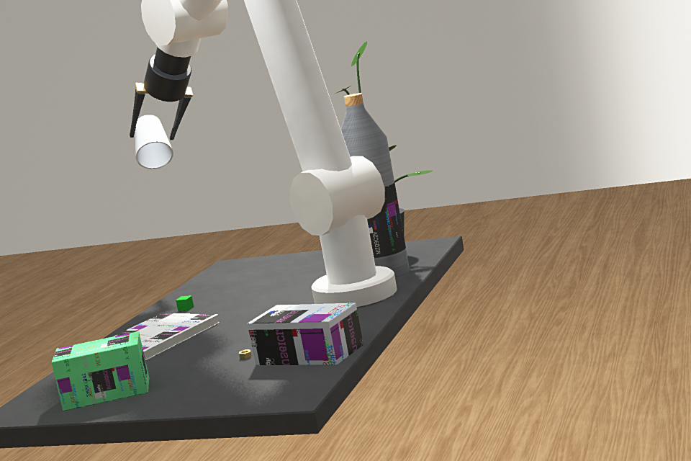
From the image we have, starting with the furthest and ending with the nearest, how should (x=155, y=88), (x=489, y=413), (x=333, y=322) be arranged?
(x=489, y=413) > (x=155, y=88) > (x=333, y=322)

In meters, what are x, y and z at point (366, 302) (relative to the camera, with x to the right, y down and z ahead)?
(0.033, 0.113, 1.808)

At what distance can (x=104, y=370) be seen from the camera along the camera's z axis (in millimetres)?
1570

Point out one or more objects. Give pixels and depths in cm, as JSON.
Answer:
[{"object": "box", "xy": [306, 334], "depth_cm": 156.5}, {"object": "block", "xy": [184, 303], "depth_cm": 198.7}]

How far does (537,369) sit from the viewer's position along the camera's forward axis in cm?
366.2

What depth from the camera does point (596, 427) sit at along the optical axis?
3.140m

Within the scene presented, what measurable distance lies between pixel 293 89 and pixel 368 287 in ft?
1.073

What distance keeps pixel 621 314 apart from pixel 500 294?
0.623m

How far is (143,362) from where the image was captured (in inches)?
63.27

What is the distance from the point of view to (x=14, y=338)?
5264 mm

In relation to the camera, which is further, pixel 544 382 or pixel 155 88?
pixel 544 382

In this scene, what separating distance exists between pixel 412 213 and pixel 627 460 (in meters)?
3.591

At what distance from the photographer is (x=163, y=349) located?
1771mm

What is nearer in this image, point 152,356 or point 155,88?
point 152,356

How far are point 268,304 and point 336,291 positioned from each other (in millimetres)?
172

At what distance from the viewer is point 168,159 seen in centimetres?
220.1

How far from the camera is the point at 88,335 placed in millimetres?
5077

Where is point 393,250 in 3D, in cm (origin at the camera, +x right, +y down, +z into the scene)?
(8.0, 3.3, 195.0)
